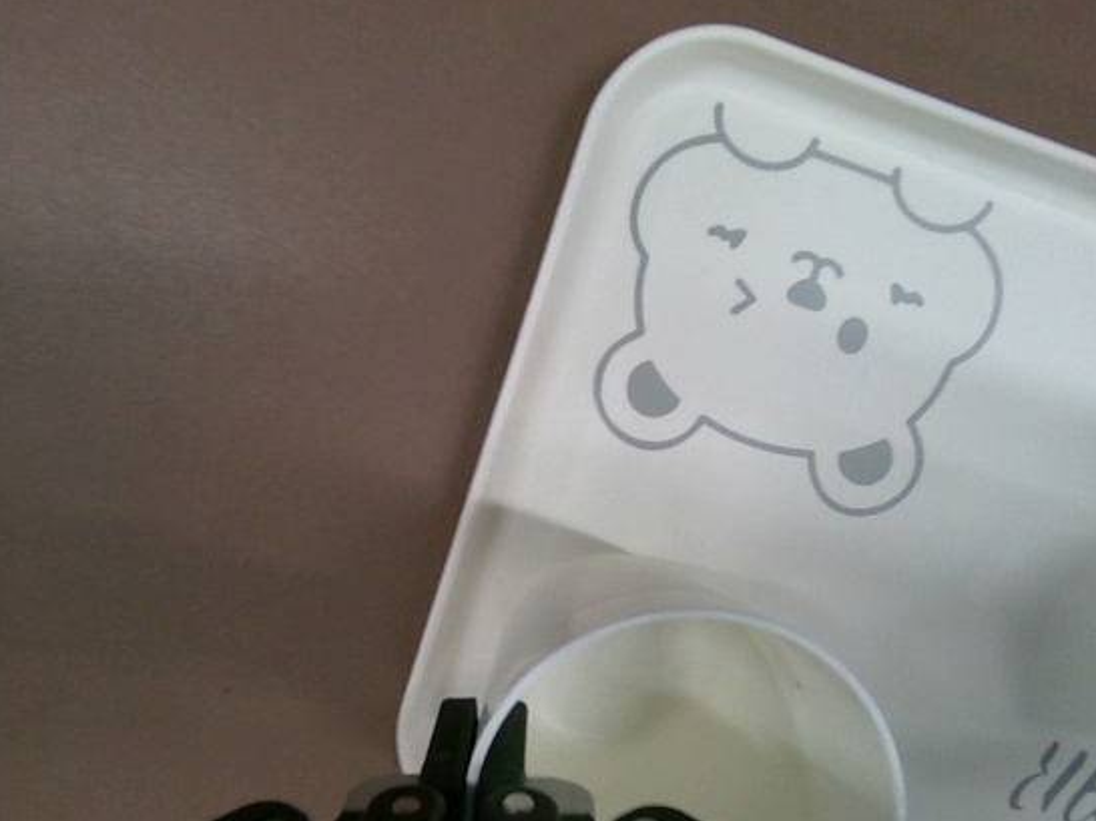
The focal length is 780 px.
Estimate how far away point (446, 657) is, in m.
0.21
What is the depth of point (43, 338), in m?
0.20
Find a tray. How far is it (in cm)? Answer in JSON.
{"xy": [834, 380], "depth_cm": 21.0}
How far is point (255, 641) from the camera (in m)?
0.22
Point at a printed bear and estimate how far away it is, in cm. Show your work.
Pixel: (811, 312)
Edges: (640, 261), (950, 373)
Size in pixels = √((950 − 640)² + (373 − 261)²) = 330 px
Real size ≈ 9.0 cm
Depth = focal length × real size ÷ size in pixels = 780 × 9.0 ÷ 330 = 21.3 cm
